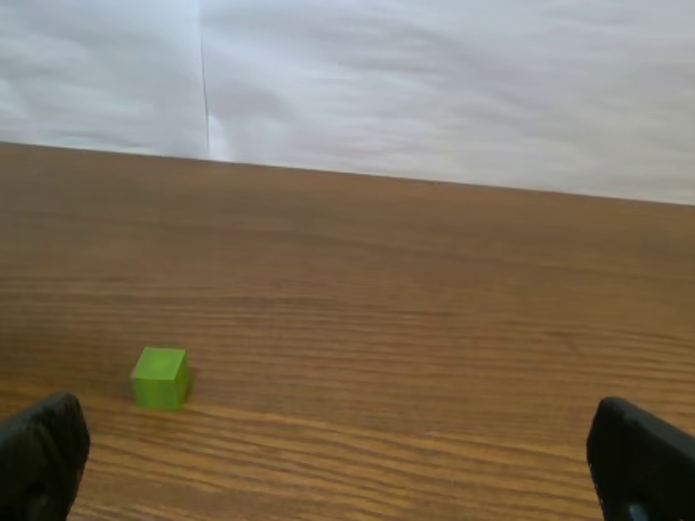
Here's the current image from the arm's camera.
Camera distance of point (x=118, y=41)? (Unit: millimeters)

589 mm

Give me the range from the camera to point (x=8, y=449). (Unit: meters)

0.076 m

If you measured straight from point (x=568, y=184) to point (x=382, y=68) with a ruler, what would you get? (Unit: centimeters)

26.6 cm

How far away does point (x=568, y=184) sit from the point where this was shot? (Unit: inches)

24.8 in

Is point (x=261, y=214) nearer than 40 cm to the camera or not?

no

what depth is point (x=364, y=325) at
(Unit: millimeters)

395 mm

